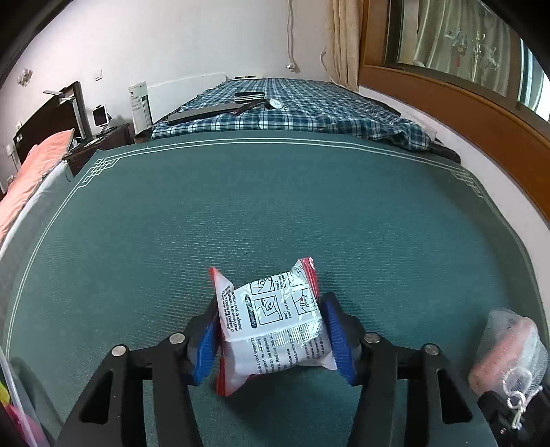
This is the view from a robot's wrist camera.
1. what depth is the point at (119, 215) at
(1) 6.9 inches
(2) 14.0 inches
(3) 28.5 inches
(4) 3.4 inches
1
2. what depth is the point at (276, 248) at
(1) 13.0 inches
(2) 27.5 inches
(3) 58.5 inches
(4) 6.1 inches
4
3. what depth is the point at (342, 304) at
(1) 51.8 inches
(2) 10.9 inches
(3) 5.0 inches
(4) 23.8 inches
3
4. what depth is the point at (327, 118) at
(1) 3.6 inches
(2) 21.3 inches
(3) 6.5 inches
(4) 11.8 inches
4
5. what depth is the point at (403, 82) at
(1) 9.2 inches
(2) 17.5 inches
2
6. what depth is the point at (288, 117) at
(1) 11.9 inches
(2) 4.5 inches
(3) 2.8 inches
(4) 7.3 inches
1
